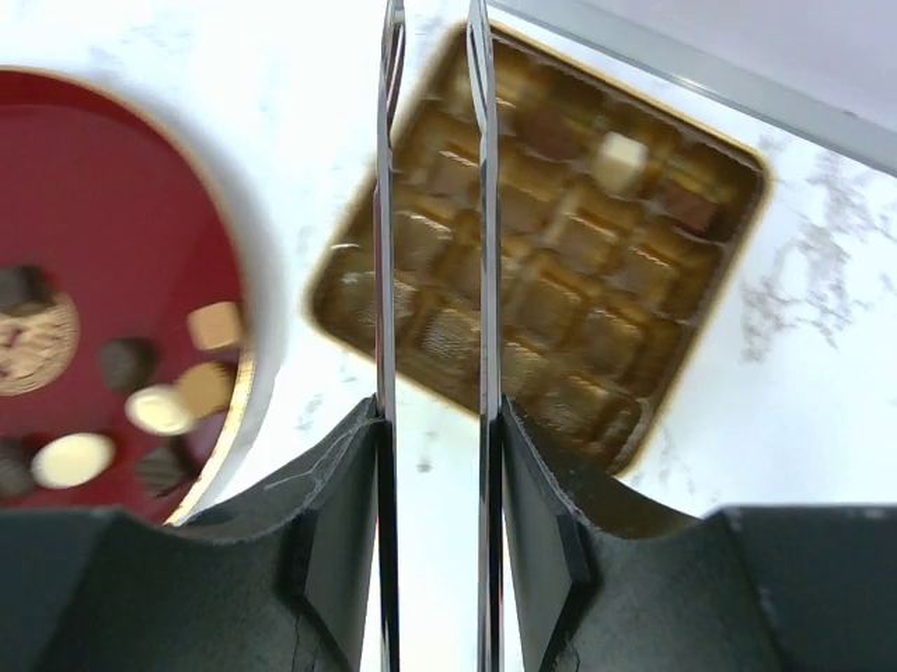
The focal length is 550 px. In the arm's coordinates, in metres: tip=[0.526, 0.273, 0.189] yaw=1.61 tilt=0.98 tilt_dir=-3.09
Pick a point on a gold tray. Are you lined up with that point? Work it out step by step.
Gold tray: pixel (561, 349)
Where the gripper would land if lowered straight down: (443, 407)
Error right in the image ~ 0.066 m
Error up in the image ~ 0.032 m
Image right, in the arm's axes = (cos(yaw), sin(yaw)) = (cos(1.61), sin(1.61)) = (-0.039, 0.999)
Image up, in the arm's axes = (-sin(yaw), cos(yaw)) = (-0.999, -0.039)
Move = error right * image right + error up * image up = 0.066 * (-0.039, 0.999) + 0.032 * (-0.999, -0.039) = (-0.035, 0.065) m
New position = tip + move = (0.526, 0.273) + (-0.035, 0.065) = (0.491, 0.338) m
Distance to move = sqrt((-0.035)**2 + 0.065**2) = 0.074 m
Lined up (within 0.02 m)? 0.074 >= 0.02, so no
